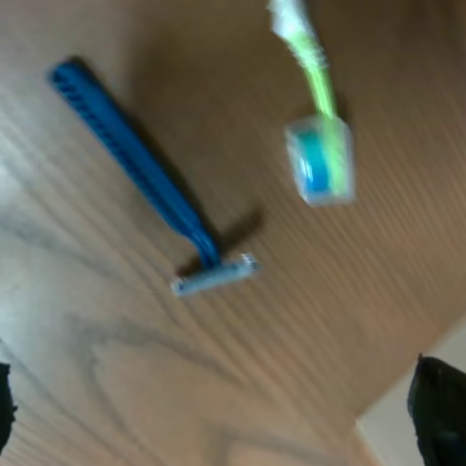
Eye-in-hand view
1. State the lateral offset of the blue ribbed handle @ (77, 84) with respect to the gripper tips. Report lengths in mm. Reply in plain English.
For the fingers to line up with the blue ribbed handle @ (77, 84), the hand should shift 47 millimetres left.
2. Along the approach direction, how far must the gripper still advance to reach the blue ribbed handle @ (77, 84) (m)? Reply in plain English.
Counting only the direction the gripper points, the blue ribbed handle @ (77, 84) is ahead of the jaw tips by 0.098 metres.
